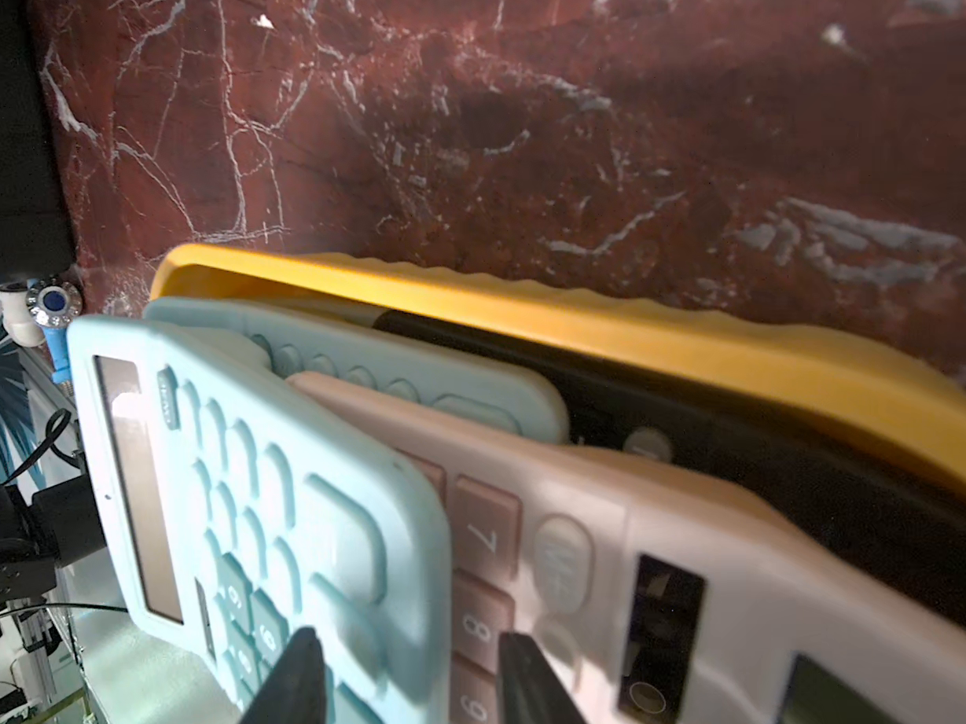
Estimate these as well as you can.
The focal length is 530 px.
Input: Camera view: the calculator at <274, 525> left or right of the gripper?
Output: Left
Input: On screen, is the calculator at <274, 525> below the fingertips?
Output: No
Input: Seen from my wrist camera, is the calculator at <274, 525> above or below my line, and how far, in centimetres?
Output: 0.6 centimeters up
